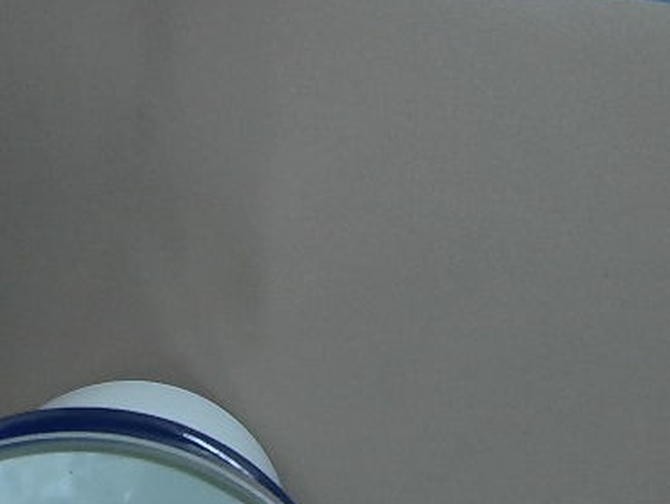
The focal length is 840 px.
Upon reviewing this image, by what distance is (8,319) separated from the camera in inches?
10.14

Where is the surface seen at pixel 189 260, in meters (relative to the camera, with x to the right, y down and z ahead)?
(-0.046, 0.003, 0.265)

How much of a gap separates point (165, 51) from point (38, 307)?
3.53 inches

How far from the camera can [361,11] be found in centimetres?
27.4

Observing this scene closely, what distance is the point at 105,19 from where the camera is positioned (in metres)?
0.26

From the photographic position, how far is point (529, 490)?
278mm

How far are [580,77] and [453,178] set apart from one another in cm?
5.6

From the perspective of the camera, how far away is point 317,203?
27.1 cm

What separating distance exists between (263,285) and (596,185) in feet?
0.38

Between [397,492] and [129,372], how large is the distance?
0.09 m

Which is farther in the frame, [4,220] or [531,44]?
[531,44]

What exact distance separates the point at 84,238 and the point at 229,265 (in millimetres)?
46

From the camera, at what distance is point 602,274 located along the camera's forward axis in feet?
0.93

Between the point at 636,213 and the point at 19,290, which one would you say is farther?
the point at 636,213

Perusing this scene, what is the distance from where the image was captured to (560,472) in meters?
0.28

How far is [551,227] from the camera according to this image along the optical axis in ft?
0.92

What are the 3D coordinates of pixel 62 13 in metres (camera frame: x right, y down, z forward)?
(-0.087, -0.076, 0.261)

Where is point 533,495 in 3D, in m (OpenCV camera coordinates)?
(0.064, 0.078, 0.279)

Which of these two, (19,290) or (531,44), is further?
(531,44)

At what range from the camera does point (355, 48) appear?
0.27 m

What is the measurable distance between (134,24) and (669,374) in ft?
0.69
